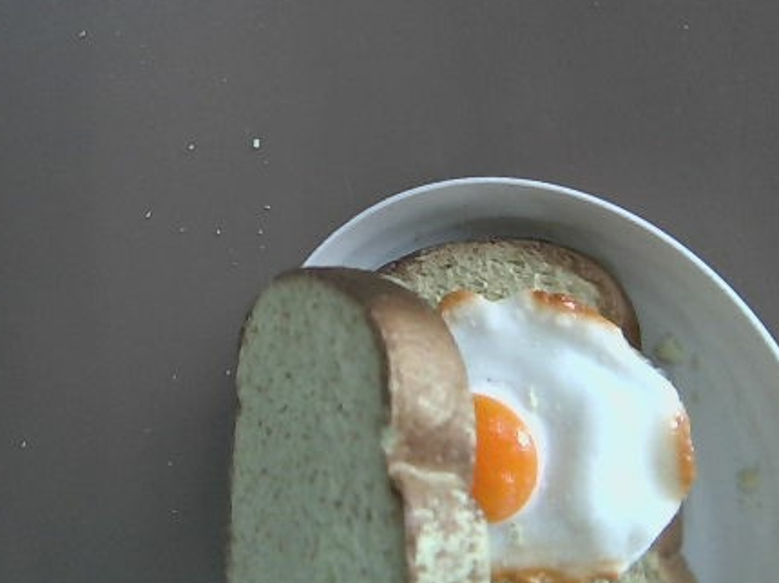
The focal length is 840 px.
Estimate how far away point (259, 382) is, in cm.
19.6
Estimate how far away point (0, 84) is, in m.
0.491
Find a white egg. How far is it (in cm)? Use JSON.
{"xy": [607, 422], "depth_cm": 23.8}
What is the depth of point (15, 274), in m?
0.469
